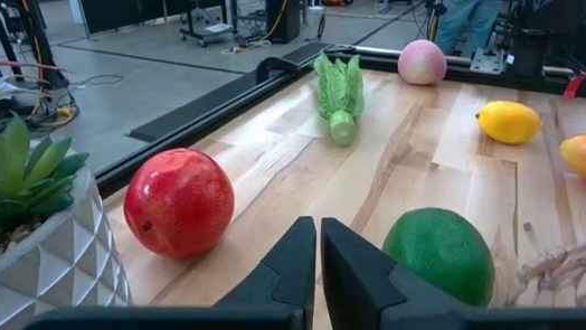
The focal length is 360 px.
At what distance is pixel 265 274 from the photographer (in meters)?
0.069

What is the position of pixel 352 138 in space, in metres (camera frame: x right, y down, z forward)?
(0.075, -0.034, 0.460)

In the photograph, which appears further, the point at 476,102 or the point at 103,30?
the point at 103,30

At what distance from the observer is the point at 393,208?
1.128ft

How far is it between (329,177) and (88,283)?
0.853 feet

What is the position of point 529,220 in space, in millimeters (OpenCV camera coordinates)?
(213, 50, 327)

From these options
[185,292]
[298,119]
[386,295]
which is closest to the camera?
[386,295]

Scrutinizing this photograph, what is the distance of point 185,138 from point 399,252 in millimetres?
312

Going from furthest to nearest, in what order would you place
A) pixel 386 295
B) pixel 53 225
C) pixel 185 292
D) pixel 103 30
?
pixel 103 30, pixel 185 292, pixel 53 225, pixel 386 295

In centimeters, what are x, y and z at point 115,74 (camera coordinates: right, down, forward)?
(-181.4, -92.6, 365.7)

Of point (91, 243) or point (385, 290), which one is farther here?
point (91, 243)

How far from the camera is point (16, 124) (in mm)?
168

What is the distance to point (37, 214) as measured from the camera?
0.529 feet

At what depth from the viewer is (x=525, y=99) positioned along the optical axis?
1.964ft

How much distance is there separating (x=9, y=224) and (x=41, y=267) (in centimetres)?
3.1

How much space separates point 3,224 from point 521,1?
2.395ft

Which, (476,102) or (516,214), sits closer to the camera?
(516,214)

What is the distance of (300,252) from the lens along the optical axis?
0.081 metres

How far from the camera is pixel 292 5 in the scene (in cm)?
460.0

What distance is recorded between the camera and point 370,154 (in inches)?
17.10

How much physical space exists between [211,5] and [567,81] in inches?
206.02

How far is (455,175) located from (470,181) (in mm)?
17

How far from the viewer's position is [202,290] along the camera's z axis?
0.829 feet
